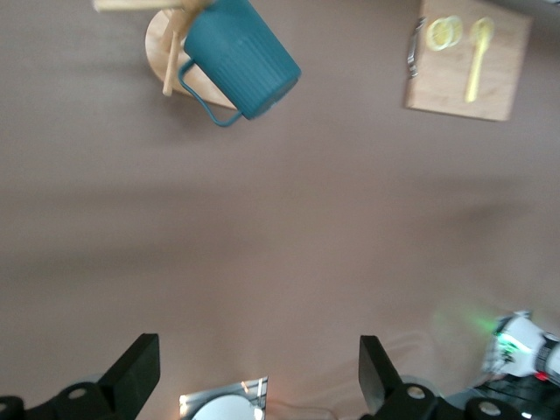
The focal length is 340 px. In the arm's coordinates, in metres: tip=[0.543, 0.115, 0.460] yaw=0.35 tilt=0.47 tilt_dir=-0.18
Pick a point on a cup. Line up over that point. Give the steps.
Cup: pixel (230, 43)
Going straight down, the gripper lands at: (165, 172)
Error right in the picture ~ 0.051 m
Error up in the picture ~ 0.163 m
Picture right, in the arm's axes = (cos(yaw), sin(yaw)) = (cos(0.35), sin(0.35)) = (0.939, 0.343)
Picture up, in the arm's axes = (-sin(yaw), cos(yaw)) = (-0.343, 0.939)
Move = error right * picture right + error up * picture up = 0.051 * (0.939, 0.343) + 0.163 * (-0.343, 0.939) = (-0.008, 0.171) m
Target = tip + move = (0.543, 0.115) + (-0.008, 0.171) = (0.535, 0.286) m
Length of the move = sqrt((-0.008)**2 + 0.171**2) = 0.171 m
Lined up before the move (within 0.02 m)? 0.171 >= 0.02, so no
